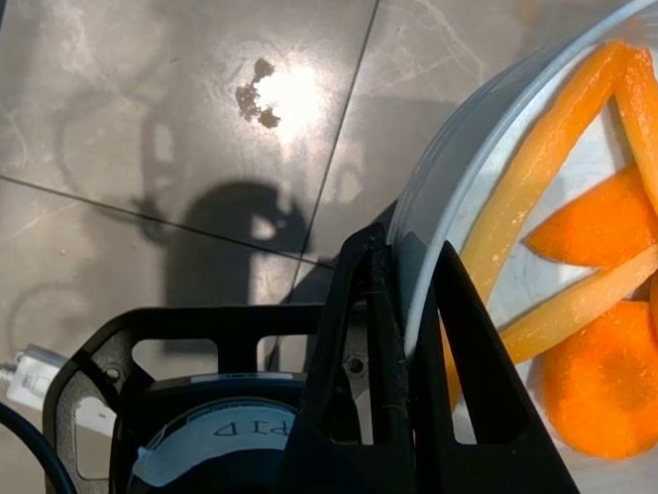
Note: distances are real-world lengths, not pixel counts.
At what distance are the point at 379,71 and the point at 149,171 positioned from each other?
0.282 metres

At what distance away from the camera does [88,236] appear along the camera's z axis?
2.376 ft

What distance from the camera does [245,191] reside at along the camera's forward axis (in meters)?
0.739

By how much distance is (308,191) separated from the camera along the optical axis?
2.455 ft

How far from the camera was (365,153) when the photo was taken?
2.474 feet

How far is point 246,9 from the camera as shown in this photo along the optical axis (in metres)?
0.718

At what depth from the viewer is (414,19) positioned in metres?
0.747

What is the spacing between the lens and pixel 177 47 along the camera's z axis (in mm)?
712

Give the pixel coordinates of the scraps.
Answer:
(633, 309)

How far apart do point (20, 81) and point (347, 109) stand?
13.81 inches

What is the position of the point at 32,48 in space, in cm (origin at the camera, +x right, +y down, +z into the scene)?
(-31.0, -20.7, 69.1)

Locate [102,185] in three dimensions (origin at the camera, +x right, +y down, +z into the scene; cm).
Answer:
(-24.8, -6.7, 71.9)

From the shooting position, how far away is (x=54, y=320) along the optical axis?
73.2 cm

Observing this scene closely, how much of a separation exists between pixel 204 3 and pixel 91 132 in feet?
0.606

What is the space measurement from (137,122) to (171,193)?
85 mm
